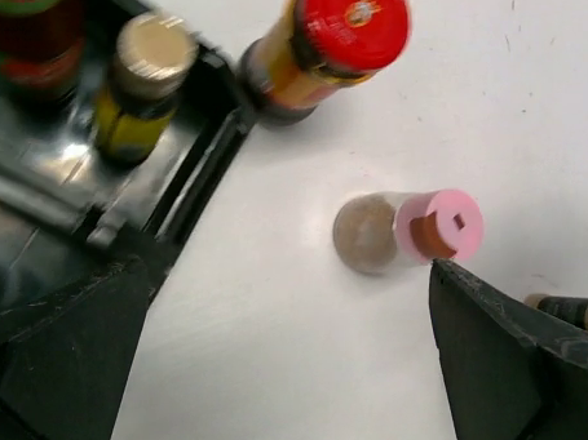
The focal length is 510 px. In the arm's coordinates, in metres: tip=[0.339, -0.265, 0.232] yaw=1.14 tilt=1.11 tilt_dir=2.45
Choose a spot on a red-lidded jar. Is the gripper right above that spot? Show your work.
Red-lidded jar: pixel (341, 29)
Spot straight below the gripper: (163, 280)
Offset right in the image ≈ 0.064 m
Offset up in the image ≈ 0.129 m
Image right, in the arm's axes = (cos(yaw), sin(yaw)) = (cos(1.14), sin(1.14)) = (0.418, 0.909)
Image up, in the arm's axes = (-sin(yaw), cos(yaw)) = (-0.909, 0.418)
Move = offset right · image right + offset up · image up = 0.064 · (0.418, 0.909) + 0.129 · (-0.909, 0.418) = (-0.091, 0.112) m
New position = tip + move = (0.339, -0.265) + (-0.091, 0.112) = (0.248, -0.153) m
Length of the move = √((-0.091)² + 0.112²) = 0.144 m
Lined up (within 0.02 m)? 0.144 ≥ 0.02, so no
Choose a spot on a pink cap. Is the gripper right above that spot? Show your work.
Pink cap: pixel (438, 225)
Spot straight below the gripper: (163, 280)
Offset right in the image ≈ 0.148 m
Offset up in the image ≈ 0.034 m
Image right, in the arm's axes = (cos(yaw), sin(yaw)) = (cos(1.14), sin(1.14)) = (0.418, 0.909)
Image up, in the arm's axes = (-sin(yaw), cos(yaw)) = (-0.909, 0.418)
Move = offset right · image right + offset up · image up = 0.148 · (0.418, 0.909) + 0.034 · (-0.909, 0.418) = (0.031, 0.149) m
New position = tip + move = (0.339, -0.265) + (0.031, 0.149) = (0.370, -0.116) m
Length of the move = √(0.031² + 0.149²) = 0.152 m
Lined up (within 0.02 m)? 0.152 ≥ 0.02, so no
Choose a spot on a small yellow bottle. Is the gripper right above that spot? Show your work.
Small yellow bottle: pixel (154, 58)
Spot straight below the gripper: (163, 280)
Offset right in the image ≈ -0.032 m
Offset up in the image ≈ 0.086 m
Image right, in the arm's axes = (cos(yaw), sin(yaw)) = (cos(1.14), sin(1.14)) = (0.418, 0.909)
Image up, in the arm's axes = (-sin(yaw), cos(yaw)) = (-0.909, 0.418)
Move = offset right · image right + offset up · image up = -0.032 · (0.418, 0.909) + 0.086 · (-0.909, 0.418) = (-0.092, 0.007) m
New position = tip + move = (0.339, -0.265) + (-0.092, 0.007) = (0.247, -0.258) m
Length of the move = √((-0.092)² + 0.007²) = 0.092 m
Lined up (within 0.02 m)? 0.092 ≥ 0.02, so no
